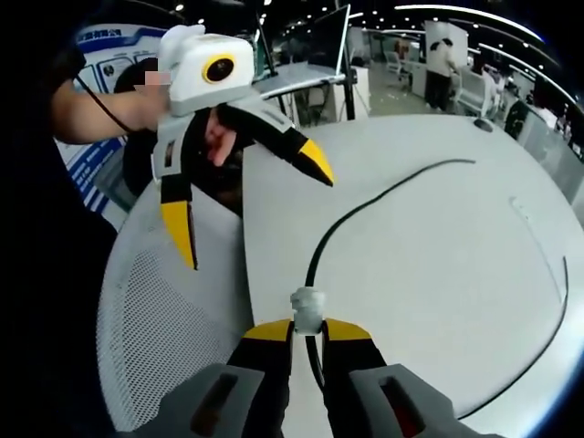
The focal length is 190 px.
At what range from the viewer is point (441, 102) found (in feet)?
6.799

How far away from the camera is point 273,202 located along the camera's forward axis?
353 mm

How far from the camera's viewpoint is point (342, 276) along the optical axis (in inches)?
9.61

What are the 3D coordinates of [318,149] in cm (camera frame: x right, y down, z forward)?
(1.7, -7.6, 17.8)

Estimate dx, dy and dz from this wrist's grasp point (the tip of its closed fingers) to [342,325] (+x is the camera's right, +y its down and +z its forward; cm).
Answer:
(1.9, -0.8, -3.1)

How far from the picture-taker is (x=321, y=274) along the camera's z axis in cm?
25.2

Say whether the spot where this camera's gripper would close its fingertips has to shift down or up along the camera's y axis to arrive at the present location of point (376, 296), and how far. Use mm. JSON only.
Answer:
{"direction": "down", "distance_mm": 25}

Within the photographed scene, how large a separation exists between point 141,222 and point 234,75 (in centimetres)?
20.8

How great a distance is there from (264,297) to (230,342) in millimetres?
81

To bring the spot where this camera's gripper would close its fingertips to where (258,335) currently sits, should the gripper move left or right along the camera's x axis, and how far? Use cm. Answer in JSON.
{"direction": "left", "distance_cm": 2.5}

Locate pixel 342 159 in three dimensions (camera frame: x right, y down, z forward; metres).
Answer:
(0.092, -0.148, 0.399)

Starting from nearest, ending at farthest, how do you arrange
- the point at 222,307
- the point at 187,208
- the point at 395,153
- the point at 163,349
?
1. the point at 187,208
2. the point at 163,349
3. the point at 222,307
4. the point at 395,153

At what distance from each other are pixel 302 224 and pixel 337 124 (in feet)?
1.258

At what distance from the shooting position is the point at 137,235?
180mm

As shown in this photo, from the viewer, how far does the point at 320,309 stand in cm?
11.4

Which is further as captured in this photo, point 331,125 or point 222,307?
point 331,125

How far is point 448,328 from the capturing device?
0.165 metres

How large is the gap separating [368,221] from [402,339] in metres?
0.183

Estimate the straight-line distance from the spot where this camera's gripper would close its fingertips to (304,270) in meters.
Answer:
0.134

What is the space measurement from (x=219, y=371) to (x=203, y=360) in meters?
0.185

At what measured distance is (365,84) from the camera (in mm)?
1410

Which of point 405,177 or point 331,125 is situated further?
point 331,125

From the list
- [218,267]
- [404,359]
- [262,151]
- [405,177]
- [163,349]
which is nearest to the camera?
[163,349]

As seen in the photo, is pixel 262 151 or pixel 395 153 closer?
pixel 395 153

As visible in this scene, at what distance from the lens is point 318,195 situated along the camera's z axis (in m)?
0.342

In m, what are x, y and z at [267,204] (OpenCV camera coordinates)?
(-0.060, -0.041, 0.351)

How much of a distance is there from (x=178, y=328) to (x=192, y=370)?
0.174ft
